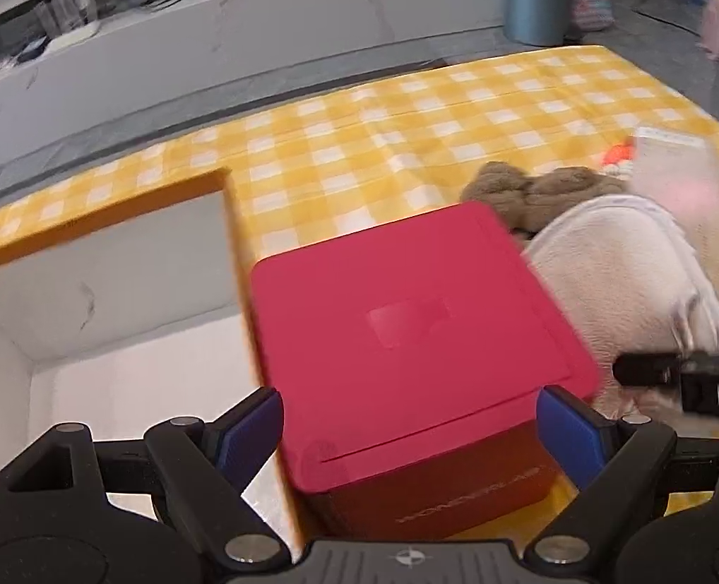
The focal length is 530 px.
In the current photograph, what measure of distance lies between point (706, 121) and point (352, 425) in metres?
0.526

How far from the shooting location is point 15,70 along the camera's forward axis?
1.320m

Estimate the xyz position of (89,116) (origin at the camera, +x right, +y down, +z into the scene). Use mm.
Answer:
(-893, -556, 1495)

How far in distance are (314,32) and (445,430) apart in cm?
161.3

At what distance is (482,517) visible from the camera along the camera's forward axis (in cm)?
23.4

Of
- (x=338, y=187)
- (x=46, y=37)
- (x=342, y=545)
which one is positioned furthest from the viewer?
(x=46, y=37)

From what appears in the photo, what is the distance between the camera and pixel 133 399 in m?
0.324

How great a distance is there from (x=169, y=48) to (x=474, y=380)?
1603mm

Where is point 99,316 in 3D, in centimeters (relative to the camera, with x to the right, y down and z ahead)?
(-18.2, 1.8, 33.7)

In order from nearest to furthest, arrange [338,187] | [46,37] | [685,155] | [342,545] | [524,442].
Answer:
[342,545] < [524,442] < [685,155] < [338,187] < [46,37]

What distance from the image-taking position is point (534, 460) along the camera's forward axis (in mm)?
195

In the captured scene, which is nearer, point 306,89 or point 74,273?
point 74,273

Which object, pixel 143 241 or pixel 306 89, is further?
pixel 306 89

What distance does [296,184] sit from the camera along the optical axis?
0.459 m

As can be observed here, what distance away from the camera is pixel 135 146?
139.9cm

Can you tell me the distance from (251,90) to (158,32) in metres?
0.356

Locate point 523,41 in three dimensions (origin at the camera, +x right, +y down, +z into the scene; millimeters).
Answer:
(524, -823, 1536)

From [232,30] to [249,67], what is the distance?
14.1 cm

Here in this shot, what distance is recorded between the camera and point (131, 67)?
143.4 centimetres

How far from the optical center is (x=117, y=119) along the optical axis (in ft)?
5.055

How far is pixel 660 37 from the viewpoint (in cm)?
152.6

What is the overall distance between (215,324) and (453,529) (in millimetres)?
210

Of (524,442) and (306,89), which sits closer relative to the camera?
(524,442)
